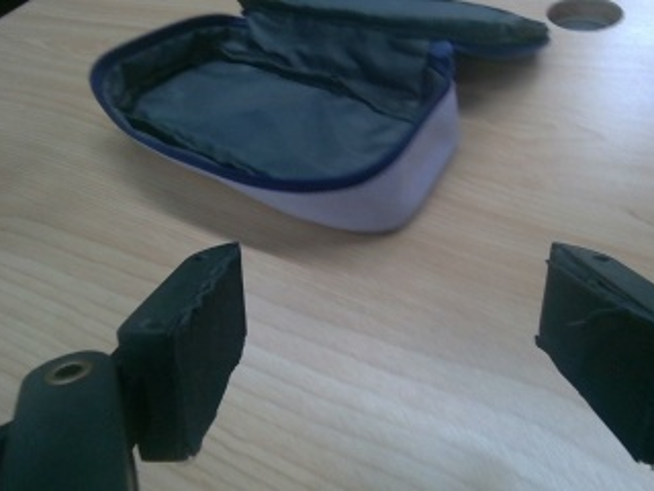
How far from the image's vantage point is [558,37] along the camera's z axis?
11.44 inches

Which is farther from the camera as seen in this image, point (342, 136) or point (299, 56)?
point (299, 56)

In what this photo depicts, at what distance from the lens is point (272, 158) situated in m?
0.25

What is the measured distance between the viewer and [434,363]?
0.17 meters

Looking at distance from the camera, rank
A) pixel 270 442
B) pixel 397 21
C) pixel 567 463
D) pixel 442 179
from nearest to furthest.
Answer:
pixel 567 463 < pixel 270 442 < pixel 442 179 < pixel 397 21

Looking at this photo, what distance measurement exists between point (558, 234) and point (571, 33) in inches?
7.00

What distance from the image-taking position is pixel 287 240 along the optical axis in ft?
0.74

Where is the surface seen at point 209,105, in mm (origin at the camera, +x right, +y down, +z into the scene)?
(-76, -91, 294)

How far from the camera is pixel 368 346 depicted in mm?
183

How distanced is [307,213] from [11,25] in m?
0.46

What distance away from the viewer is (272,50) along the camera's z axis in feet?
1.03

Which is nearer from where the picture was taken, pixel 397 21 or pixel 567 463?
pixel 567 463

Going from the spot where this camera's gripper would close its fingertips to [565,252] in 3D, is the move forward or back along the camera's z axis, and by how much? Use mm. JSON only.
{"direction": "back", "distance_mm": 21}

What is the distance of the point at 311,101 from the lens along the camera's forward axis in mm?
281

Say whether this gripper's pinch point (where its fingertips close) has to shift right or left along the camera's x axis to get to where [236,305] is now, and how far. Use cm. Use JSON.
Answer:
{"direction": "left", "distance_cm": 3.5}

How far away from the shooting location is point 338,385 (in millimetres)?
175

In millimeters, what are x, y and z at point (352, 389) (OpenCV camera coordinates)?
(10, 56, 173)

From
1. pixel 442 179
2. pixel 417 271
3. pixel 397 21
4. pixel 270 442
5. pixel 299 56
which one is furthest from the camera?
pixel 299 56

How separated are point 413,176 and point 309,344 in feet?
0.29

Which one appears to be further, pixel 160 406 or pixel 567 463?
pixel 567 463

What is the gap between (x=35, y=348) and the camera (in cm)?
21.4

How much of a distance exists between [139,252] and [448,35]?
0.660ft

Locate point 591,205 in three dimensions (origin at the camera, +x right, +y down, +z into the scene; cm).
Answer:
(12.6, -1.9, 20.4)

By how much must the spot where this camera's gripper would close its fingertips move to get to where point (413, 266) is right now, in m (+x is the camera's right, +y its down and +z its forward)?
(0.024, 0.003, 0.090)

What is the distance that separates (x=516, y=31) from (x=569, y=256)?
20.0cm

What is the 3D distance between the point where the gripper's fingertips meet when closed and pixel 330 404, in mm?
82

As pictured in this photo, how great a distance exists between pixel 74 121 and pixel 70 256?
0.441ft
